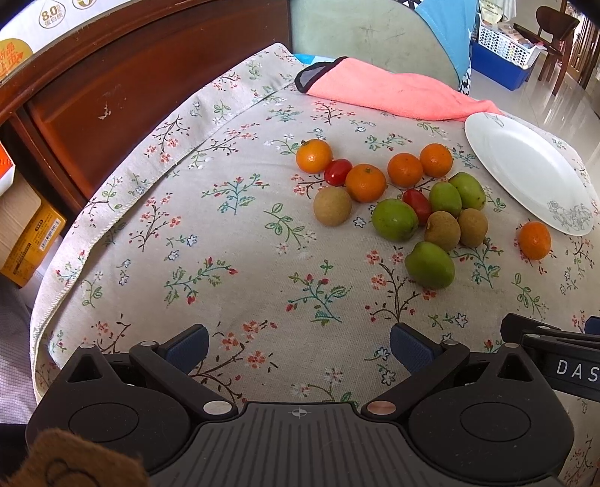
Question: I want to know how far the spot at pixel (507,401) is from the camera. (in cm) Digits only.
Answer: 5.1

Question: Estimate the camera's range to the spot at pixel (461,317). (in cm) Digits only.
Answer: 16.7

Question: How far back from the lens is the spot at pixel (335,241), in cm? Digits only.
Answer: 20.1

Question: Could you estimate how far the spot at pixel (336,411) is from the camera, in cm? Digits only.
Answer: 6.0

Question: What distance is the spot at pixel (206,304) from the camera at, in cm? Digits only.
Answer: 17.9

Question: is the spot at pixel (116,72) further away than 8.5 centimeters from cam
True or false?
Answer: True.

Question: Estimate depth: the spot at pixel (327,369). (in cm) Digits only.
Answer: 15.7

Question: I want to know how far the spot at pixel (461,317) is from the spot at pixel (507,401). (in cm) Digits only.
Answer: 12.8

